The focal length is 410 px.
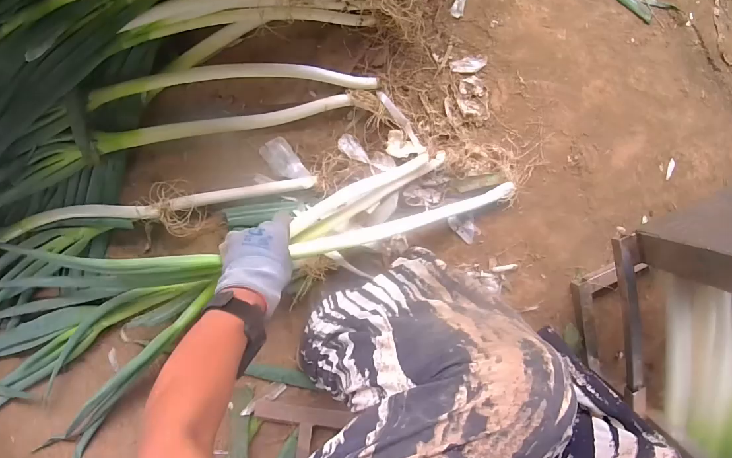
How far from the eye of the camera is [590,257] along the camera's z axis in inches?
23.86

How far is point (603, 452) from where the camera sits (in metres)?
0.264

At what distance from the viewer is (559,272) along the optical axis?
1.986ft

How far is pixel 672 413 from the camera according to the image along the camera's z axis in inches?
15.59

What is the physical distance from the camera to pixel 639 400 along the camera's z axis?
0.429m

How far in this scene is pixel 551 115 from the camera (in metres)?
0.592
